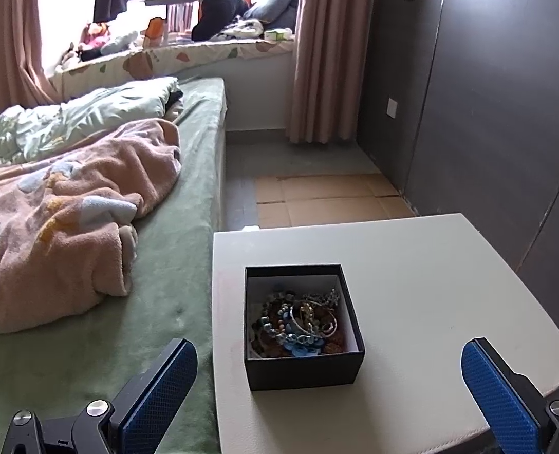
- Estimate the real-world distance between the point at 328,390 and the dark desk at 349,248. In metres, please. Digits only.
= not found
- is the worktop at 452,296 closer than 0.7 metres to the camera
= yep
- Does the camera see the point at 258,116 from a shorter distance than the point at 339,214?
= nope
- At which pixel can you see the bed, and how far away, in metres?
= 111,370, 0.284 metres
- Can you tell if the point at 340,57 is more than 3.7 metres away from the camera?
= nope
